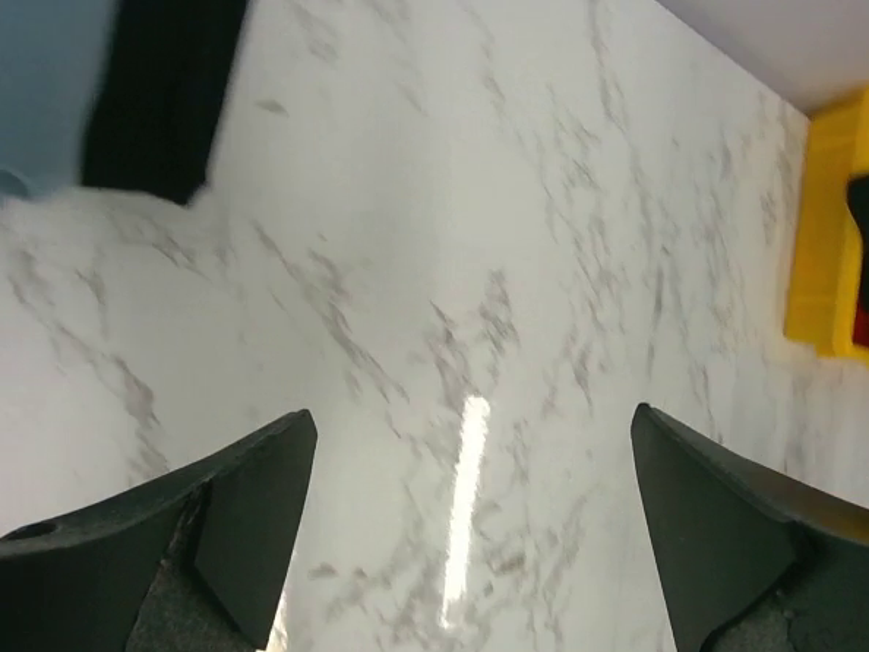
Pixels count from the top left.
1. Is the fabric located at (53, 40) on the gripper's right or left side?
I'm going with left.
2. teleop check: sideways distance from claw to the cloth located at (154, 120)?
0.119 metres to the left to line up with the cloth located at (154, 120).
3. I want to know how far the cloth located at (154, 120) is from the camera.
About 0.213 metres from the camera.
